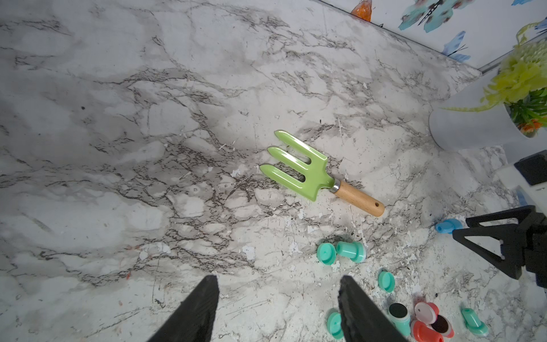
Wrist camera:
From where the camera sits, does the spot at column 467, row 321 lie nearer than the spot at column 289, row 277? No.
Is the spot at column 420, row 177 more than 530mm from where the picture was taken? No.
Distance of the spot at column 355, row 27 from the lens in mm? 387
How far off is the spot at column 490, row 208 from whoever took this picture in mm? 456
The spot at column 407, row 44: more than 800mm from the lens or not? No.
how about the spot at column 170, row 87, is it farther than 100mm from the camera Yes.
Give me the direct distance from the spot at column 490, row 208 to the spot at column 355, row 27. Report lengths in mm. 503
